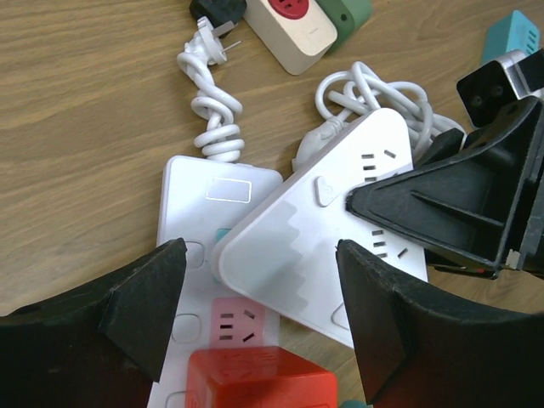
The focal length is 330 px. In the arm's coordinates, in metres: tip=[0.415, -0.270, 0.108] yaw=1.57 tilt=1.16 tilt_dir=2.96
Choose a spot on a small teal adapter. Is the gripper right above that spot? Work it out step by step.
Small teal adapter: pixel (514, 33)
Where the gripper would land: (250, 248)
Error right in the image ≈ 0.327 m
Error up in the image ≈ 0.263 m
Image right, in the arm's axes = (cos(yaw), sin(yaw)) = (cos(1.57), sin(1.57)) = (0.001, 1.000)
Image up, in the arm's axes = (-sin(yaw), cos(yaw)) = (-1.000, 0.001)
Move = error right * image right + error up * image up = 0.327 * (0.001, 1.000) + 0.263 * (-1.000, 0.001) = (-0.263, 0.327) m
Goal = tip + move = (0.415, -0.270) + (-0.263, 0.327) = (0.152, 0.057) m
Distance to move = sqrt((-0.263)^2 + 0.327^2) = 0.420 m
Lined up (within 0.02 m)? 0.420 >= 0.02, so no
